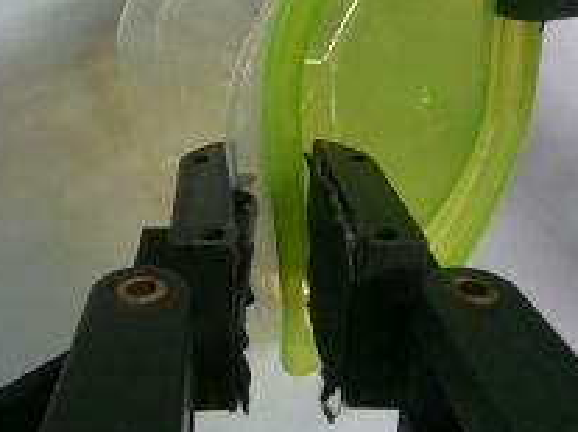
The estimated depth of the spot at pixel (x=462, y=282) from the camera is 7.4cm.
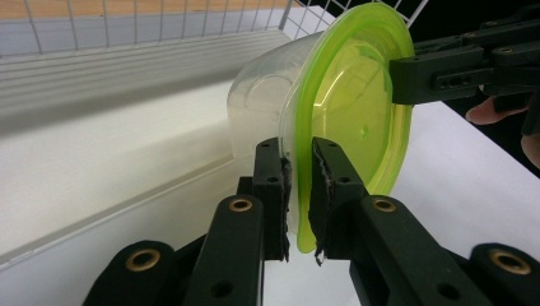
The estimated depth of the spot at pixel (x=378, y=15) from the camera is 11.3cm.
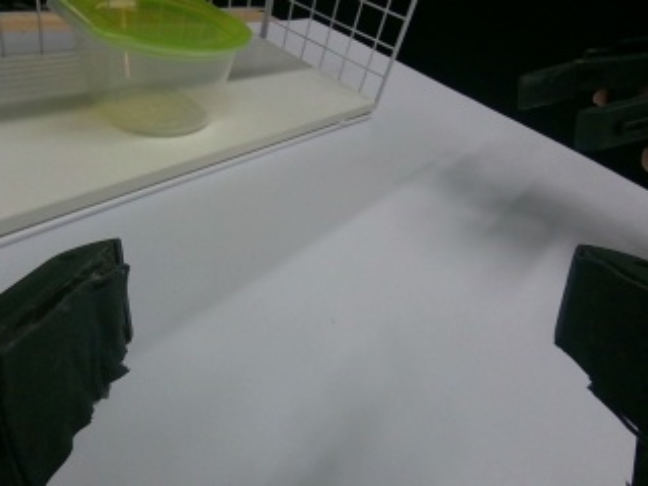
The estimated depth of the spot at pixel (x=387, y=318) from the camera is 23.1cm.
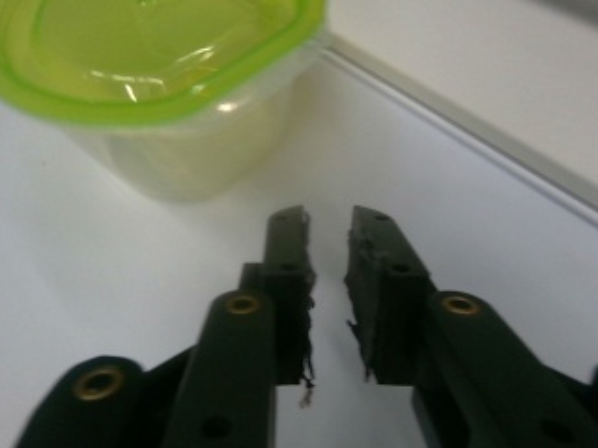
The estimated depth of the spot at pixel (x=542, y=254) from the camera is 14.5cm.
